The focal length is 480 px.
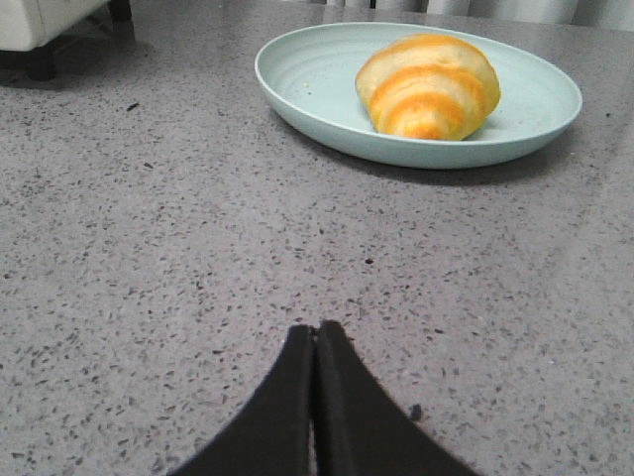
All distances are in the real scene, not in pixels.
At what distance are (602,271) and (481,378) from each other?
0.087 meters

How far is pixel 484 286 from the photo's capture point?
19.6 centimetres

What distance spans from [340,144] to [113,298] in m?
0.133

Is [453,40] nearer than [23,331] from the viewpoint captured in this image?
No

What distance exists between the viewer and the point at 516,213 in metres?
0.237

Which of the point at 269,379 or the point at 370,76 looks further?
the point at 370,76

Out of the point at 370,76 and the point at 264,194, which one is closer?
the point at 264,194

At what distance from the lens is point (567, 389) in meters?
0.160

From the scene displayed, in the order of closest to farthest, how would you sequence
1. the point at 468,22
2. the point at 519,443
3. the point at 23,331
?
the point at 519,443
the point at 23,331
the point at 468,22

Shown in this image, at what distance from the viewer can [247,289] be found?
0.613 feet

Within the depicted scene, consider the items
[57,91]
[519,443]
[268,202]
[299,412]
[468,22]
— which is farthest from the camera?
[468,22]

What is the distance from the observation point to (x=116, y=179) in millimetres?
240

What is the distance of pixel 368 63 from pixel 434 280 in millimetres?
153

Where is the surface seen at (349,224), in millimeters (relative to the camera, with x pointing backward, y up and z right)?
(-223, 1, 13)

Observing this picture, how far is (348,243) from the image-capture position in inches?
8.37

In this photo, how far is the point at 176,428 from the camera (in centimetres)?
14.1

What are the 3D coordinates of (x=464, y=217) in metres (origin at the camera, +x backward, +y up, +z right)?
(-0.232, 0.005, 0.068)

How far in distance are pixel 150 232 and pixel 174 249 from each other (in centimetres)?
1.7

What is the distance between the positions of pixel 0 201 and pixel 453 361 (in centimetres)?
20.6

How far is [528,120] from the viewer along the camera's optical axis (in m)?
0.312

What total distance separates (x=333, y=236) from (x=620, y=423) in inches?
4.82

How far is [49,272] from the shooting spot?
0.188 m

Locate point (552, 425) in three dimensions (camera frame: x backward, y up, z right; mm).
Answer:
(-149, -60, 70)
